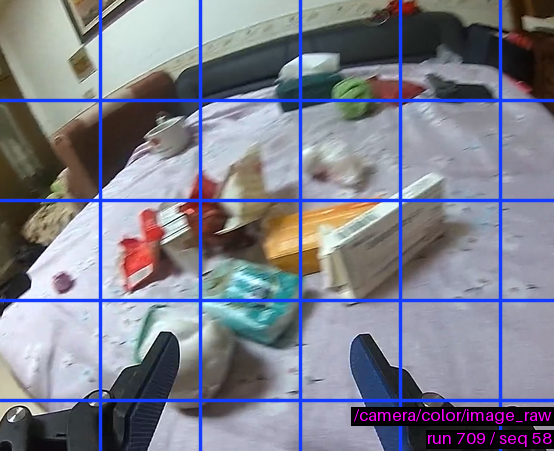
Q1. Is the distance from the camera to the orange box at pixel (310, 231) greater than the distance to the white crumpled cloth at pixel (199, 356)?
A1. Yes

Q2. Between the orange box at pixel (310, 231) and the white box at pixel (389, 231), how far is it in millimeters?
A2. 77 mm

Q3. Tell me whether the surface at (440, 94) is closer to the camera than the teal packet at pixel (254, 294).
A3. No

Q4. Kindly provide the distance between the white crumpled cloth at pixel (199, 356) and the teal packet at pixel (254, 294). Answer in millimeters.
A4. 64 mm

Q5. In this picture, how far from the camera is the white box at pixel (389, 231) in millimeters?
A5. 193 mm

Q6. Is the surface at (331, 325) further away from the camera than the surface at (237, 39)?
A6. No

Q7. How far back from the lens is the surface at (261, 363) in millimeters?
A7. 194 mm

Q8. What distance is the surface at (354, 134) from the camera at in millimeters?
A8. 456 mm

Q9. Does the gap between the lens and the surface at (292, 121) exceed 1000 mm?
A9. No

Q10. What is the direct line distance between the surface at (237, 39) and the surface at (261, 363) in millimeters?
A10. 2066 mm

